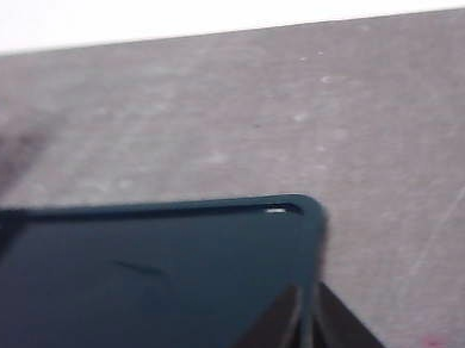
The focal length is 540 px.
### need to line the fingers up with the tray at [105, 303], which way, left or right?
Left.

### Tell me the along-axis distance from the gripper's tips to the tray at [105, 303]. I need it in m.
Roughly 0.158 m.

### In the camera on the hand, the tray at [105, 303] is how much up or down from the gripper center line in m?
Down: 0.112 m.

